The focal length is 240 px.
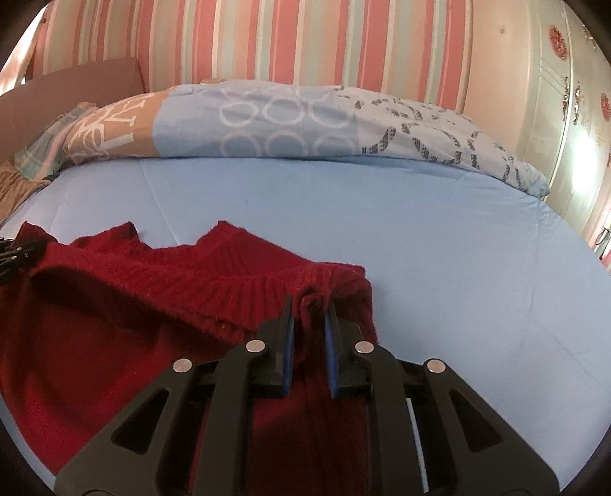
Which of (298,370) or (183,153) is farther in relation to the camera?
(183,153)

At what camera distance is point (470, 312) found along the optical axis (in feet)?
0.627

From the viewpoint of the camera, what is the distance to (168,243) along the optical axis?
0.248 meters

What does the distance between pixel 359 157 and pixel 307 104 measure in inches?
6.62

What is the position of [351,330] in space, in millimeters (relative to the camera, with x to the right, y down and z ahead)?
(18, 34, 88)

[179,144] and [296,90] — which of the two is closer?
[179,144]

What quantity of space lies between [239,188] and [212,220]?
9.9 cm

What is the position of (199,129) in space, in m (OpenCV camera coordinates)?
(-0.243, -0.265, 0.458)

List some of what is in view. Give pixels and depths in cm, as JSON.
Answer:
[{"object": "folded quilt", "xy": [286, 126], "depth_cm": 45.6}, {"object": "curtain", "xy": [267, 42], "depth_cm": 101.4}]

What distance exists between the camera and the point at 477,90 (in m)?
0.911

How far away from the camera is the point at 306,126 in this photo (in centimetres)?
45.6

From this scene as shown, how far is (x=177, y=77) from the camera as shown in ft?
3.683

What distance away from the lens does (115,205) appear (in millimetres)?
319

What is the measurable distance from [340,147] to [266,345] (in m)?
0.470

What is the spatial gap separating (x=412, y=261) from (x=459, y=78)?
1605mm

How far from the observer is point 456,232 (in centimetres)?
30.3

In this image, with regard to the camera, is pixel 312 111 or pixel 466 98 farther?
pixel 466 98

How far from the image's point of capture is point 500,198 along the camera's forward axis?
16.72 inches
